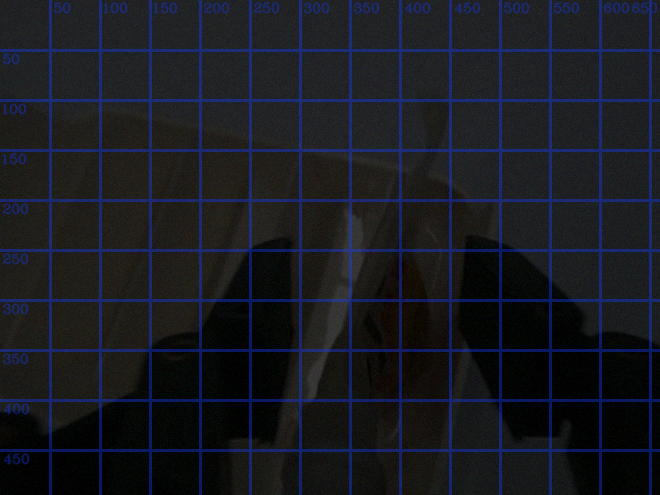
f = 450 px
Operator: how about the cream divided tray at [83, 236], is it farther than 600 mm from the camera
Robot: no
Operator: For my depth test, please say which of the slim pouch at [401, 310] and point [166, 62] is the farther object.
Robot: point [166, 62]
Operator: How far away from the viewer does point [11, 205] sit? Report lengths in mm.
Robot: 221
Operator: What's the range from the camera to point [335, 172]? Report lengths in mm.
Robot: 226
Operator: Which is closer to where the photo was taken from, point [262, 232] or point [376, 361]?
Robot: point [376, 361]
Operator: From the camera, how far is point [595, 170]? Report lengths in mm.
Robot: 241
